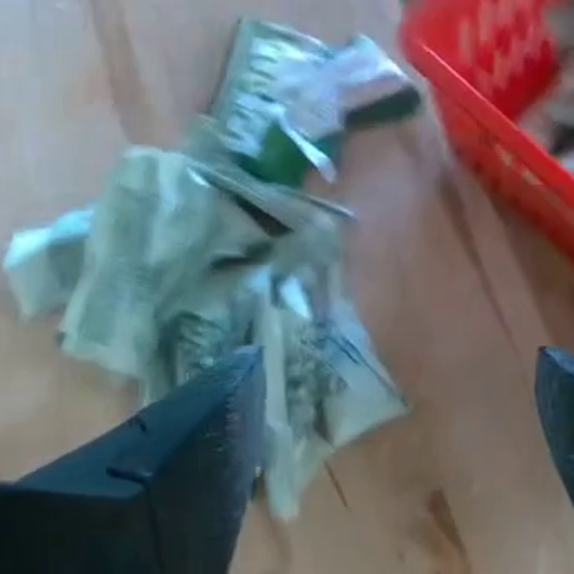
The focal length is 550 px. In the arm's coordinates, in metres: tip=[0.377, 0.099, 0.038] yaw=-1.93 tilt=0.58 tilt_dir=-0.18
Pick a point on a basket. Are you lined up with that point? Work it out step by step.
Basket: at (547, 188)
Going straight down, the gripper lands at: (410, 375)
Offset right in the picture ≈ 0.031 m
Offset up in the picture ≈ 0.038 m
Picture right, in the arm's axes = (cos(yaw), sin(yaw)) = (cos(-1.93), sin(-1.93)) = (-0.352, -0.936)
Picture up, in the arm's axes = (-sin(yaw), cos(yaw)) = (0.936, -0.352)
Move = offset right × picture right + offset up × picture up = 0.031 × (-0.352, -0.936) + 0.038 × (0.936, -0.352) = (0.025, -0.042) m
Target = tip + move = (0.377, 0.099) + (0.025, -0.042) = (0.402, 0.057) m
Distance to move = √(0.025² + (-0.042)²) = 0.049 m
Lined up (within 0.02 m)? 0.049 ≥ 0.02, so no
